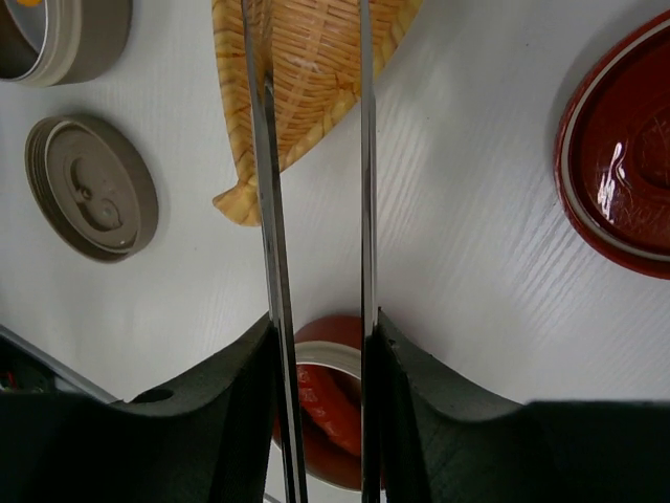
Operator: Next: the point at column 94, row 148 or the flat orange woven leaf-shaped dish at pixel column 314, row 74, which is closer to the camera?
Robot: I'd say the flat orange woven leaf-shaped dish at pixel column 314, row 74.
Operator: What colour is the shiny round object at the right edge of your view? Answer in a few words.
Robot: Dark red
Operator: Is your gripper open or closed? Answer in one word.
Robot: Open
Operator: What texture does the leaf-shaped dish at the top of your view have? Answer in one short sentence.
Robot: It has a woven, basket-like texture.
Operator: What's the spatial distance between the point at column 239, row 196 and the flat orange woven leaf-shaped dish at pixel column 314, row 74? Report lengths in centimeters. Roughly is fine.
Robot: Just about 7 cm.
